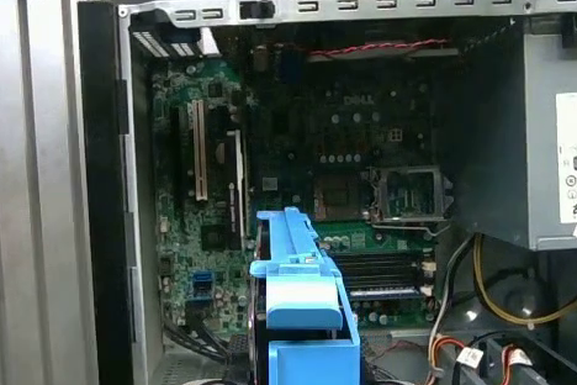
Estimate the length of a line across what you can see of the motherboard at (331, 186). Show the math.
Real span ≈ 24.5 cm
Endpoints: (157, 194), (443, 181)
Apparent span = √((443 − 157)² + (194 − 181)²) = 286 px
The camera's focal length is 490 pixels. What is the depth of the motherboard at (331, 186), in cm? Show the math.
Depth = focal length × real span ÷ apparent span = 490 × 24.5 ÷ 286 = 42.0 cm
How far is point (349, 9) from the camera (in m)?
0.27
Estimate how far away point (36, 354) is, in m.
0.45
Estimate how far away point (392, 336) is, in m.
0.44
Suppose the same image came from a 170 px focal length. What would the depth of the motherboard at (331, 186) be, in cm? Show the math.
Depth = focal length × real span ÷ apparent span = 170 × 24.5 ÷ 286 = 14.6 cm
